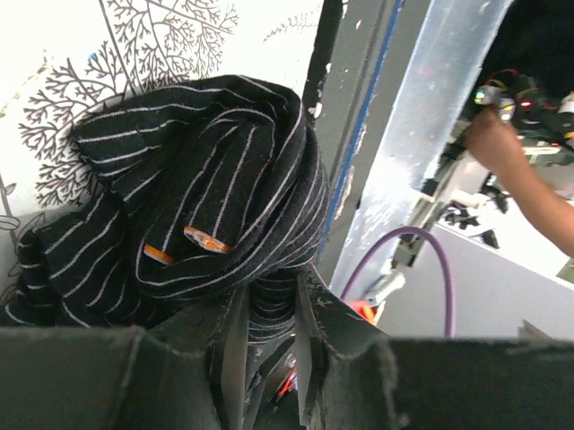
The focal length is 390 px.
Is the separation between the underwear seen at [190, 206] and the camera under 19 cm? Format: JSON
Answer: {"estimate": true}
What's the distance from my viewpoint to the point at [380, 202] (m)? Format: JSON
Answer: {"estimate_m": 0.413}
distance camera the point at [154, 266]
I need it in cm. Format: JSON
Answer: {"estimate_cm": 9.3}
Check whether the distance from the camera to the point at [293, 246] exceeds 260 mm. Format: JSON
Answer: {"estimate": false}
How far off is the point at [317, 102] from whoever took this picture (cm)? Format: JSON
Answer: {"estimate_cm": 18.6}
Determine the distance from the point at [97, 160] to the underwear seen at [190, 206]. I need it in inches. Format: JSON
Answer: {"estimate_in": 0.9}
